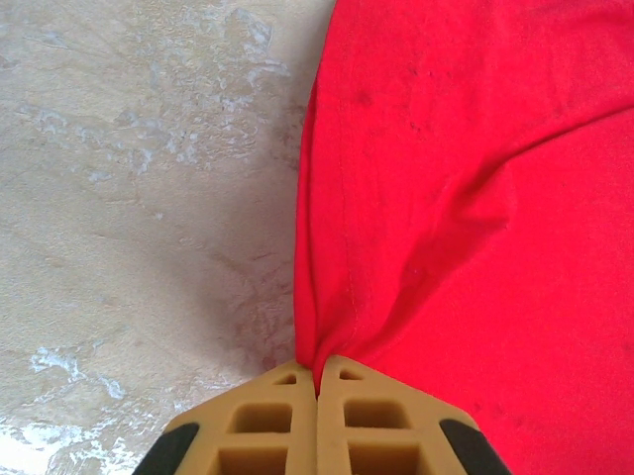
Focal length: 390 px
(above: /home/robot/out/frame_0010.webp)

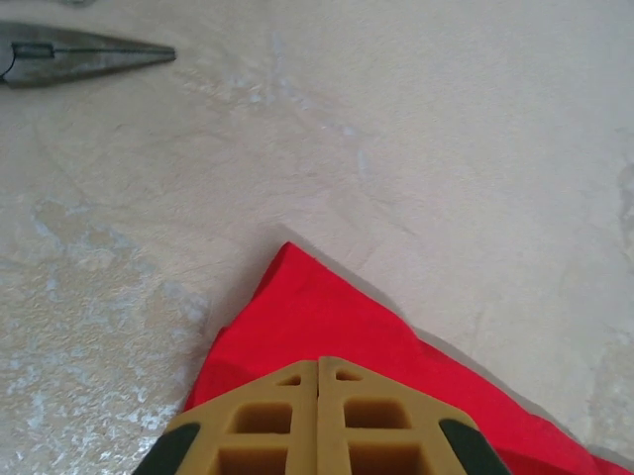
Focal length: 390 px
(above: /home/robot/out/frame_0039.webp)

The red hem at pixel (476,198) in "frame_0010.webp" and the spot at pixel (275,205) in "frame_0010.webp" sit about 12cm from each other.
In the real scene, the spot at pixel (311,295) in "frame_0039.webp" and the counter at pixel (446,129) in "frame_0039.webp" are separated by 12cm, point to point.
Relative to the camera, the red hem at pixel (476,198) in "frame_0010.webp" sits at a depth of 23cm.
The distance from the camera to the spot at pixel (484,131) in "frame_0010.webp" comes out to 24cm.
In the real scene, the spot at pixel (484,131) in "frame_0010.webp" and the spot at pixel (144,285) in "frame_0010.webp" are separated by 22cm, point to point.
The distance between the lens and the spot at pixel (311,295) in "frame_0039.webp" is 17cm.
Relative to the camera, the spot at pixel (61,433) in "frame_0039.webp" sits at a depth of 13cm.
